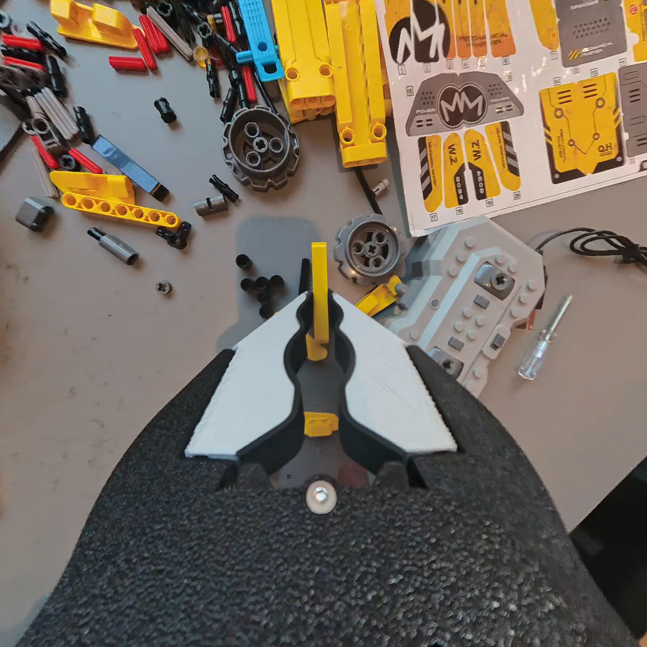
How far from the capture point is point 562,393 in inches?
7.29

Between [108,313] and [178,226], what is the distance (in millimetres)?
63

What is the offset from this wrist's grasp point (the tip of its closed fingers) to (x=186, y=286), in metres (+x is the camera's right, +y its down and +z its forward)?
(-0.077, -0.007, 0.001)

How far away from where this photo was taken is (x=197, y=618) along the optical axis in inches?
1.50

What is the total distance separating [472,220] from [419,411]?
10.8cm

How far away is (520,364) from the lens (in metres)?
0.18

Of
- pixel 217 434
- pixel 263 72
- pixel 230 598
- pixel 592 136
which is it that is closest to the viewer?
pixel 230 598

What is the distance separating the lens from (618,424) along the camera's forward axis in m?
0.19

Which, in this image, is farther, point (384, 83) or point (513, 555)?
point (384, 83)

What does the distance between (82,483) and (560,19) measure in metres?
0.39

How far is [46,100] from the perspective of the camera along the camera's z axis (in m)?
0.13

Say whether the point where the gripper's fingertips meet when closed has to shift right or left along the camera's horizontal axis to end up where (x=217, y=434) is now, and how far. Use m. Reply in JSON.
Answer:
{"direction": "left", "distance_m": 0.026}

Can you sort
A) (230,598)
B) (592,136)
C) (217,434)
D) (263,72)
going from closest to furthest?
(230,598) < (217,434) < (263,72) < (592,136)

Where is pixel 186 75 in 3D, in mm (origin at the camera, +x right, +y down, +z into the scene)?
(-72, -131, 143)

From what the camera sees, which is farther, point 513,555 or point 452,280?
point 452,280

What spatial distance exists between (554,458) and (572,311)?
0.10 m

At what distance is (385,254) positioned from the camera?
0.15 meters

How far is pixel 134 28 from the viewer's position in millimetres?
136

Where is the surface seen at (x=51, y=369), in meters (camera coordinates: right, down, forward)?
(-0.151, 0.026, 0.151)

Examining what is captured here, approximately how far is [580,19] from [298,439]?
27.7 centimetres

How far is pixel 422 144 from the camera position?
0.15 metres

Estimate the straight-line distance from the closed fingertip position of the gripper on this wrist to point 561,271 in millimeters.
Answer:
159

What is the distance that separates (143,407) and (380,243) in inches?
6.53

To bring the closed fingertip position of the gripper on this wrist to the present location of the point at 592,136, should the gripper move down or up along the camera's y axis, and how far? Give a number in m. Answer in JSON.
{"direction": "up", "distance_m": 0.102}

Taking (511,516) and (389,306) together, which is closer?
(511,516)

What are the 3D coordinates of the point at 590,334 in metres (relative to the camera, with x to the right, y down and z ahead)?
(0.180, 0.007, 0.183)

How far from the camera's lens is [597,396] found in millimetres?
188
